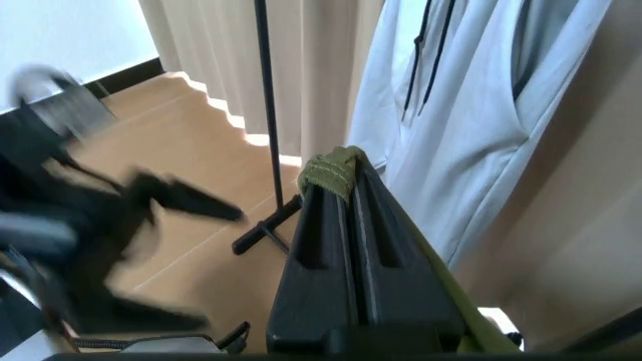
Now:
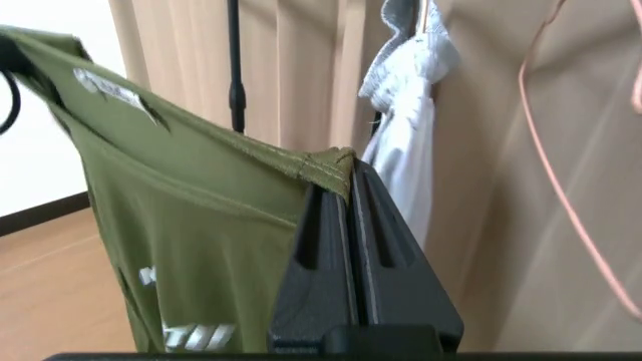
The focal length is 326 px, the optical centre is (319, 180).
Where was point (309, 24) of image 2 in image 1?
out of view
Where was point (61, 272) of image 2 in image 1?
[98, 157]
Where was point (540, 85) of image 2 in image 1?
out of view
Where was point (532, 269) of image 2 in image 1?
[590, 128]
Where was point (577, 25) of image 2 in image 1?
out of view
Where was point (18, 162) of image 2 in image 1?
[27, 47]
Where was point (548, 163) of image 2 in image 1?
out of view
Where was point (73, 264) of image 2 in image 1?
[107, 149]
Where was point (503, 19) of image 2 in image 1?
out of view
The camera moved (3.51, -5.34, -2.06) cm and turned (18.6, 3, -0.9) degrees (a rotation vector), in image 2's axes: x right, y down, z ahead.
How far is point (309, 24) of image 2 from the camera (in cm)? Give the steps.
In image 1: out of view, so can't triangulate
Depth ≈ 65.9 cm
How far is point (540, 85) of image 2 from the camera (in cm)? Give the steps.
In image 1: out of view, so can't triangulate
Depth ≈ 40.5 cm
